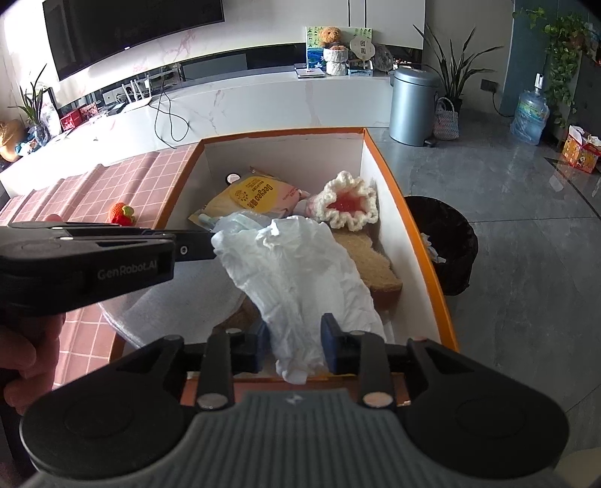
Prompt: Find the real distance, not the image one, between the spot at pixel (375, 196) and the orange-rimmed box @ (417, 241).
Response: Straight line: 4.6 inches.

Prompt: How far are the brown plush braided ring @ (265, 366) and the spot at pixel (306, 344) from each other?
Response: There isn't a brown plush braided ring in this view.

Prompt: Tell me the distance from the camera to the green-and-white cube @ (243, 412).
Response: I'd need a view that shows the green-and-white cube, and this one doesn't.

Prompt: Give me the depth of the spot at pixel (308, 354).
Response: It's about 4.7 inches away.

